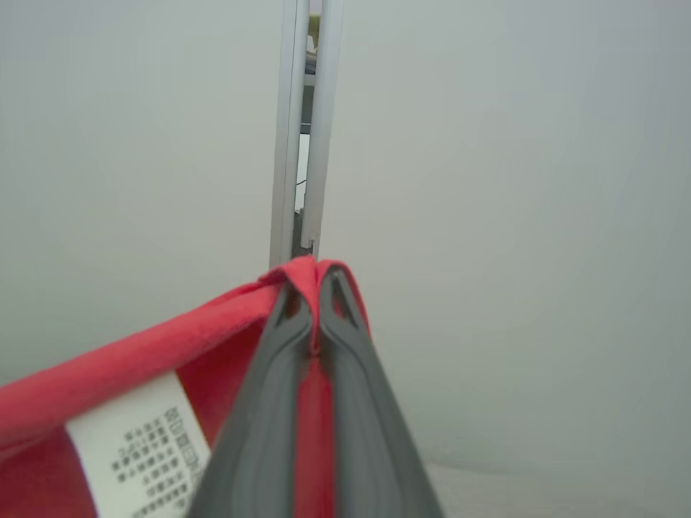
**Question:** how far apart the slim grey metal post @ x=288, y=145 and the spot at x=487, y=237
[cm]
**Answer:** about 35.0 cm

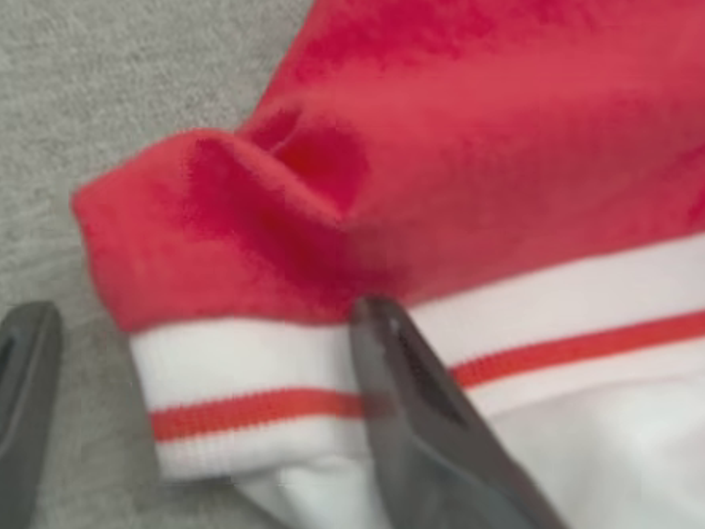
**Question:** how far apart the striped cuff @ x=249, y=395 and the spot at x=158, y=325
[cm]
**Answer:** about 1.4 cm

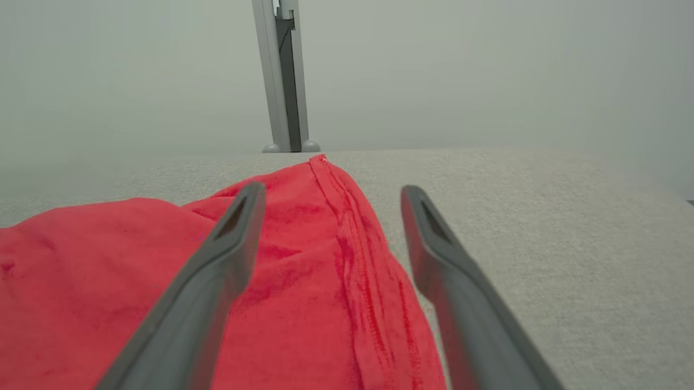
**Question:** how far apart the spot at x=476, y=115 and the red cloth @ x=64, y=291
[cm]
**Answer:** about 73.5 cm

